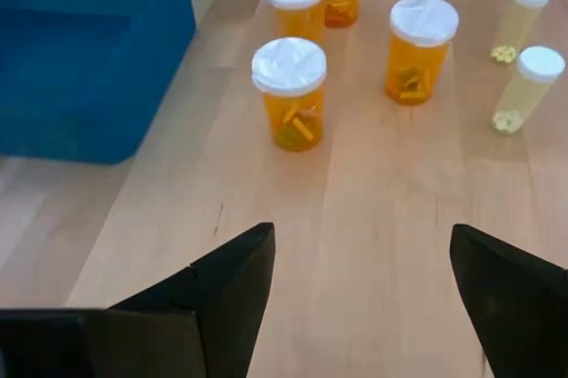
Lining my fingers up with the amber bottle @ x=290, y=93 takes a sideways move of 3.4 cm to the left.
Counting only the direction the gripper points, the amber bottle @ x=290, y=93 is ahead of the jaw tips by 12.1 cm.
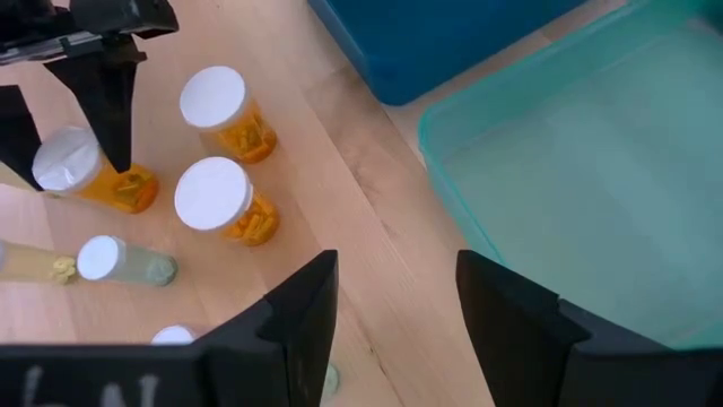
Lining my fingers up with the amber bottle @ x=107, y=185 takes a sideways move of 18.1 cm to the left.
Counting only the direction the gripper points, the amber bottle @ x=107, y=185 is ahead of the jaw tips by 13.6 cm.
